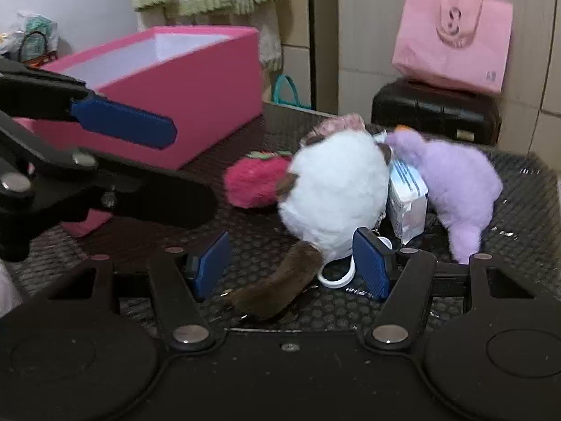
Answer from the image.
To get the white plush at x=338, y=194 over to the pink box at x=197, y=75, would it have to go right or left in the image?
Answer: Left
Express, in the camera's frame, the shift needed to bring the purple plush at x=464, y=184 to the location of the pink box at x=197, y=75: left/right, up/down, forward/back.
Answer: Left by 21.2 centimeters, up by 9.9 centimeters, forward by 10.0 centimeters
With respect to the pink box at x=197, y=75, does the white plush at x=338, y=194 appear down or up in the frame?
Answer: Down
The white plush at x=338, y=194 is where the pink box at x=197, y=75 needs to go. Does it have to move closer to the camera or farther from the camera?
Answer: Closer
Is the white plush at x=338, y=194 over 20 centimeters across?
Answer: Nope
